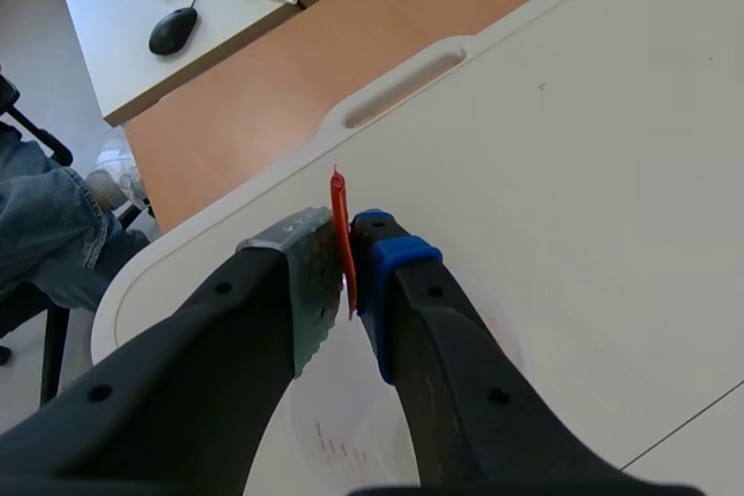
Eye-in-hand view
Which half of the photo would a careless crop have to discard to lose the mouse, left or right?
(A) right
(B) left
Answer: B
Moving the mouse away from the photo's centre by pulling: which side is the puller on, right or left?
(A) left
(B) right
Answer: A
